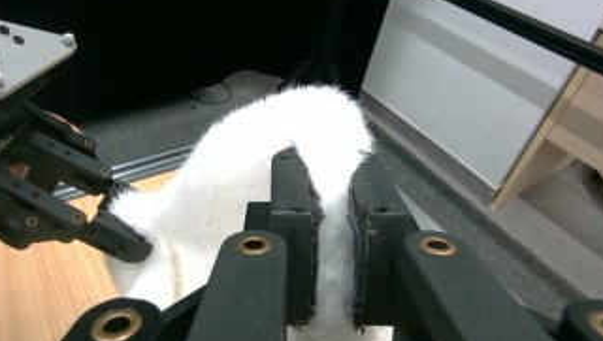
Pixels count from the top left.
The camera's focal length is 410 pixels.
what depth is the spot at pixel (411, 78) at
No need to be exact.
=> It's roughly 1.6 m from the lens.
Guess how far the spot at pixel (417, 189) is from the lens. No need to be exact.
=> Around 1.5 m.
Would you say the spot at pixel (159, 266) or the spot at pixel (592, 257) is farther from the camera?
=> The spot at pixel (592, 257) is deeper.
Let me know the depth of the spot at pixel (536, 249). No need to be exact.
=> Roughly 1.4 m.
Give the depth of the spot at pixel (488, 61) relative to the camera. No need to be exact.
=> Looks like 1.3 m.
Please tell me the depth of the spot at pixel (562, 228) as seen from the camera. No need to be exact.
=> 1.4 m or so.
